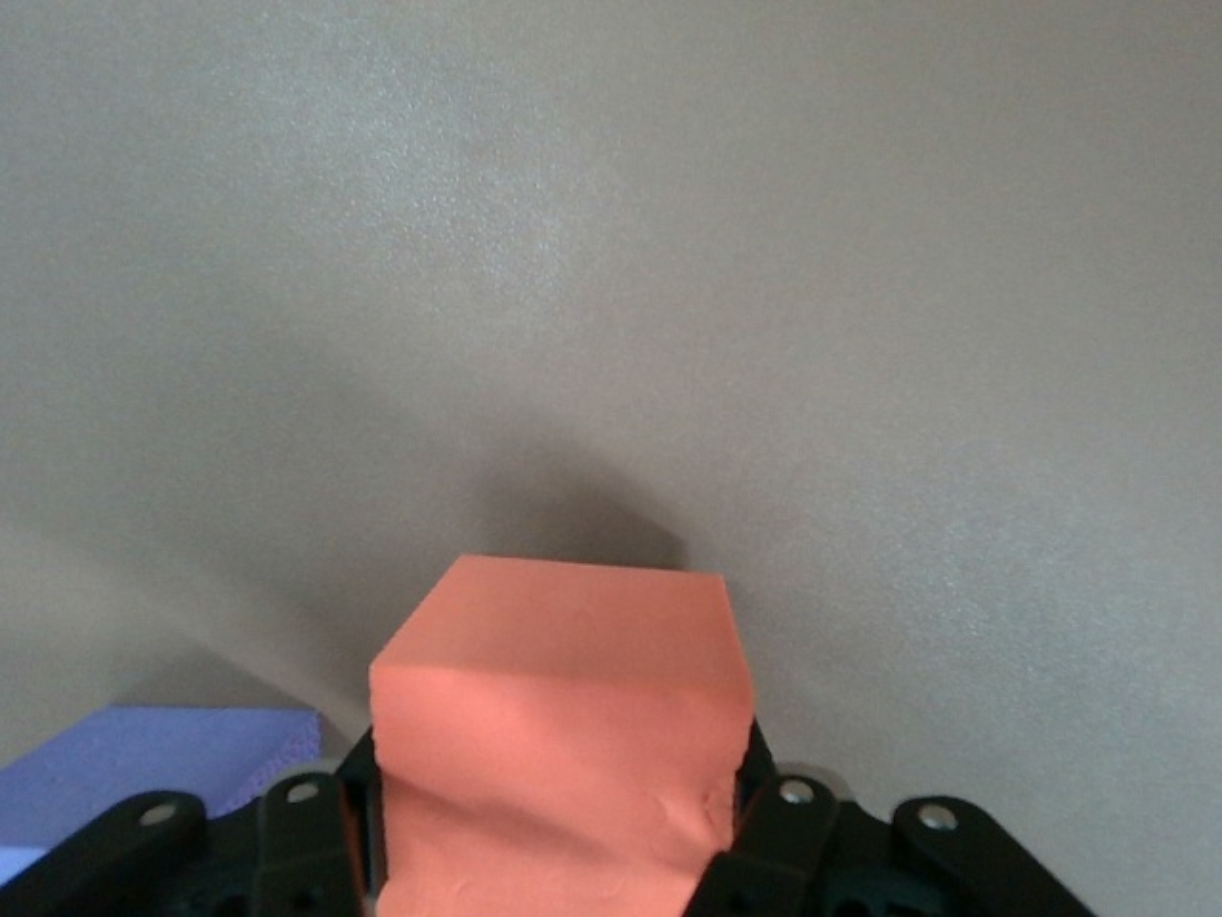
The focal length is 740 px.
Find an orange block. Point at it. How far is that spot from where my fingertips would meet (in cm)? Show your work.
Where the fingertips would meet: at (570, 746), depth ≈ 16.4 cm
Orange block: at (562, 705), depth ≈ 11.6 cm
Forward = object depth - fingertip depth = 11.6 - 16.4 = -4.8 cm
Right of the fingertips ≈ 0.2 cm
Down from the fingertips ≈ -2.5 cm
Distance = √(forward² + right² + down²) = √((-4.8)² + 0.2² + (-2.5)²) = 5.4 cm
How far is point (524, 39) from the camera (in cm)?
17.1
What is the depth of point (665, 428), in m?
0.183
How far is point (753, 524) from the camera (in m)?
0.186
